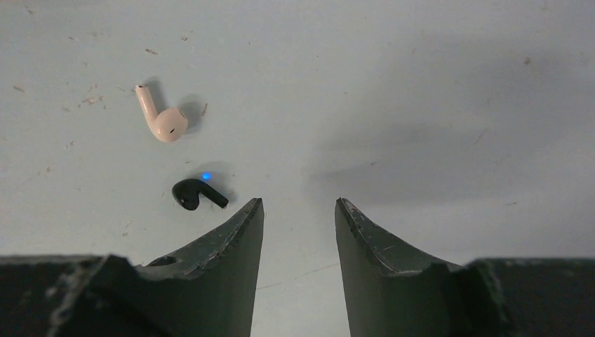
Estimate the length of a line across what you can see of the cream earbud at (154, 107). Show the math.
True span ≈ 3.3 cm
Opposite edges: (136, 85), (179, 138)
Apparent span = √((179 − 136)² + (138 − 85)²) = 68 px
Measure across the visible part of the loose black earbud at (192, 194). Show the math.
True span ≈ 2.6 cm
Opposite edges: (172, 194), (220, 194)
Apparent span = 220 − 172 = 48 px
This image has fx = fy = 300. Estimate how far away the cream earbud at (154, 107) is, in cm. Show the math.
Distance from the camera = focal length × true span / apparent span = 300 × 3.3 / 68 = 14.6 cm
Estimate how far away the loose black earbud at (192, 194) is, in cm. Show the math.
Distance from the camera = focal length × true span / apparent span = 300 × 2.6 / 48 = 16.2 cm
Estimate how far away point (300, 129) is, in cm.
17.8
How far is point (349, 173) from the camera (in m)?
0.194
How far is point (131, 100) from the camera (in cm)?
15.3
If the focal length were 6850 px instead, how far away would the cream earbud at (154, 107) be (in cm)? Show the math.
Distance from the camera = focal length × true span / apparent span = 6850 × 3.3 / 68 = 332.4 cm
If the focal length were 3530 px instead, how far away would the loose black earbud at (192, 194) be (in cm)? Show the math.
Distance from the camera = focal length × true span / apparent span = 3530 × 2.6 / 48 = 191.2 cm
